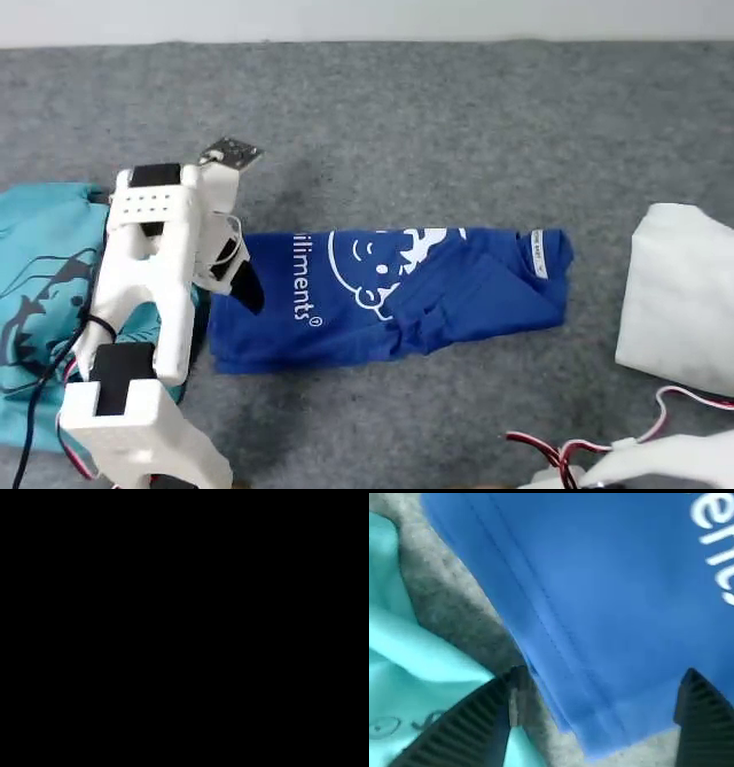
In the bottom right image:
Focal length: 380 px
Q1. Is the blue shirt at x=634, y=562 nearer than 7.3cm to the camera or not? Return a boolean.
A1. False

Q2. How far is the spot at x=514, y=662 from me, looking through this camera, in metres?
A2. The spot at x=514, y=662 sits about 0.161m away.

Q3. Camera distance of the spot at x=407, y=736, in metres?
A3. Roughly 0.123m from the viewpoint.

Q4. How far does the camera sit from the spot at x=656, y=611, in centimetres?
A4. It's about 13.6cm away.

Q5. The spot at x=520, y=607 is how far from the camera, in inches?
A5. I'd say 5.2in.

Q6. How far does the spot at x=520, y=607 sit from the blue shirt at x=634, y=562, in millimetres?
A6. Estimated: 42mm.

